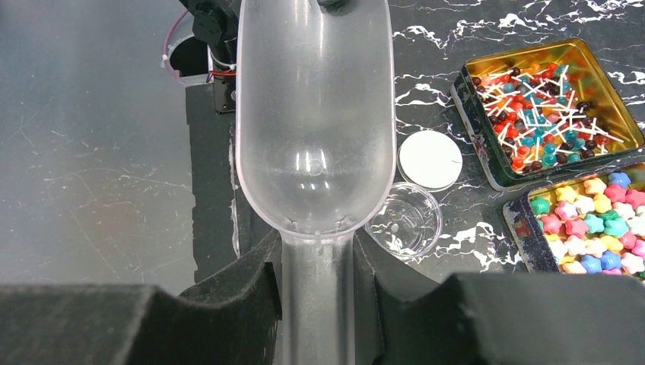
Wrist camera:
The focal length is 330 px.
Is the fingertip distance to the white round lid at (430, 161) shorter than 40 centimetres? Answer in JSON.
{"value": true}
